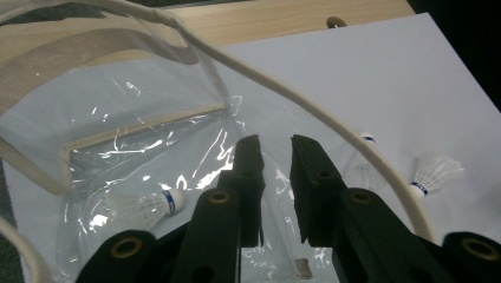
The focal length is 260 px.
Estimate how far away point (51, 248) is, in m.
0.25
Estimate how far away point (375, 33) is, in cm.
50.6
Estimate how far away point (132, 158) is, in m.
0.30
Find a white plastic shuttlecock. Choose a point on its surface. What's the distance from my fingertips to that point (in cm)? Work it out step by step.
Where the fingertips would meet: at (274, 156), depth ≈ 11.2 cm
White plastic shuttlecock: at (438, 170), depth ≈ 37.1 cm
Ahead = object depth − fingertip depth = 37.1 − 11.2 = 25.9 cm
Right of the fingertips ≈ 26.6 cm
Down from the fingertips ≈ 3.6 cm
Total distance = √(ahead² + right² + down²) = √(25.9² + 26.6² + 3.6²) = 37.3 cm
